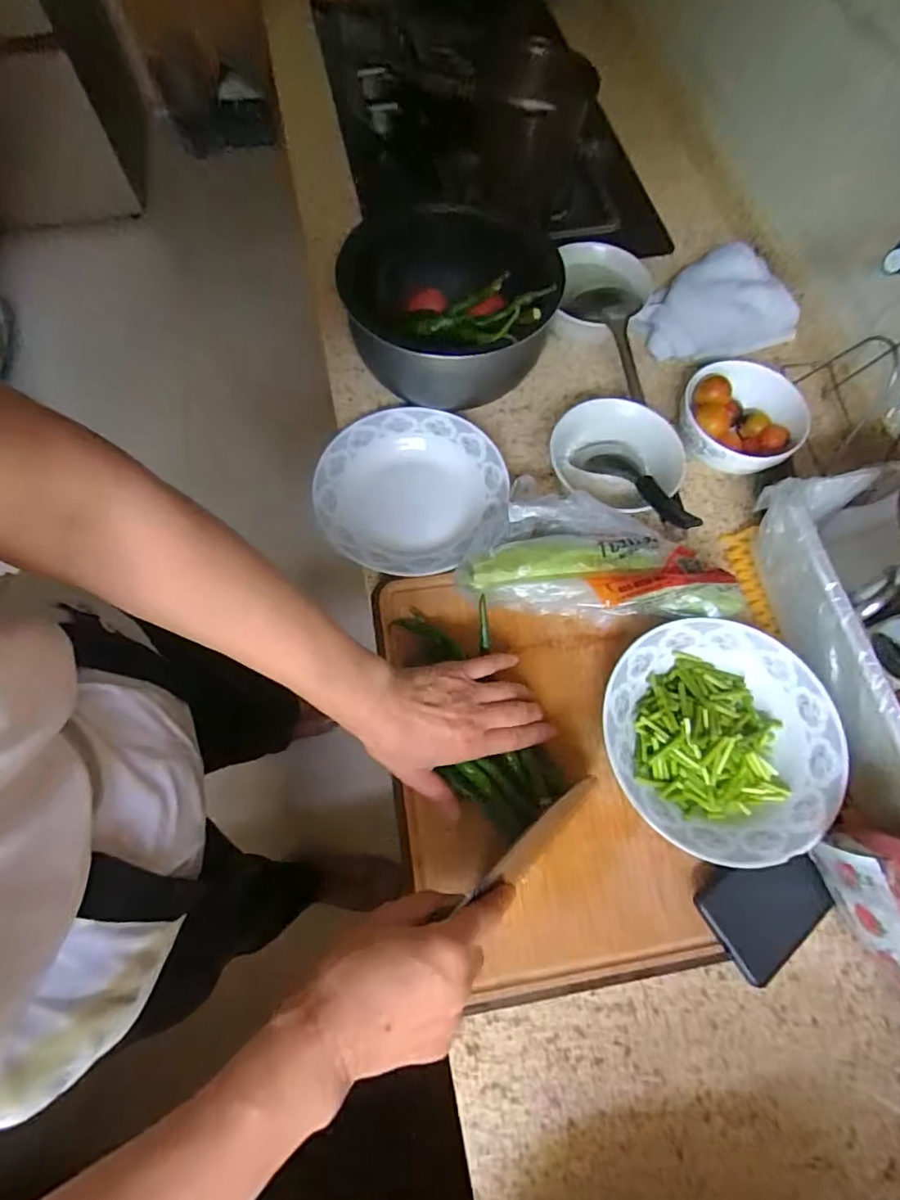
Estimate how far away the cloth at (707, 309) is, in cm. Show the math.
Edge pixels: (635, 317), (800, 317)
Physical size ≈ 19.4 cm
Apparent size = 800 - 635 = 165 px
Focal length ≈ 560 px
Distance = focal length · physical size / apparent size = 560 · 19.4 / 165 = 65.8 cm
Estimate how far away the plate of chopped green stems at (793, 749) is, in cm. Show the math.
Edge pixels: (724, 620), (726, 867)
Physical size ≈ 21.1 cm
Apparent size = √((726 - 724)² + (867 - 620)²) = 247 px
Distance = focal length · physical size / apparent size = 560 · 21.1 / 247 = 47.8 cm
